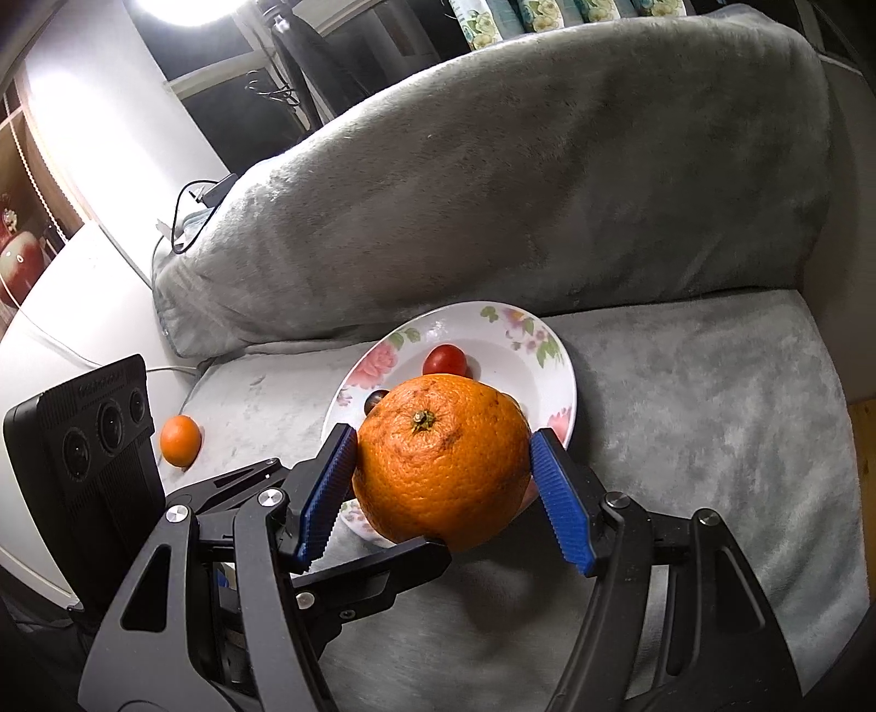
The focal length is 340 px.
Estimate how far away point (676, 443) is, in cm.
14.5
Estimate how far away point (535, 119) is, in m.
0.146
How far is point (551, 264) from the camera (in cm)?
21.9
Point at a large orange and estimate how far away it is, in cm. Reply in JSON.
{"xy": [442, 468], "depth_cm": 10.2}
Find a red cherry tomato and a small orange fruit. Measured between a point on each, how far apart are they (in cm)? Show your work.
Red cherry tomato: at (445, 359), depth ~ 23.0 cm
Small orange fruit: at (180, 434), depth ~ 35.0 cm
Gap in the image plane ~ 37.6 cm
Depth gap = 35.0 - 23.0 = 12.0 cm
Distance = sqrt(gap in the image plane**2 + depth gap**2) = sqrt(37.6**2 + 12.0**2) = 39.5 cm
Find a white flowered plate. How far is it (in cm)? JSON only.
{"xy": [515, 354], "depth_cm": 21.9}
